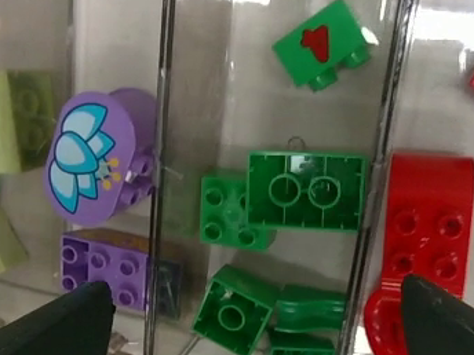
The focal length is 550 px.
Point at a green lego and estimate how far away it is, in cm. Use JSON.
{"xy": [328, 43], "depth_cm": 20.2}
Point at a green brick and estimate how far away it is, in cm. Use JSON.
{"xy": [239, 299], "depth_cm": 25.5}
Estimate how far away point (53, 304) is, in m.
0.121
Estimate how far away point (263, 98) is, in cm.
24.7
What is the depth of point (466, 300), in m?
0.249
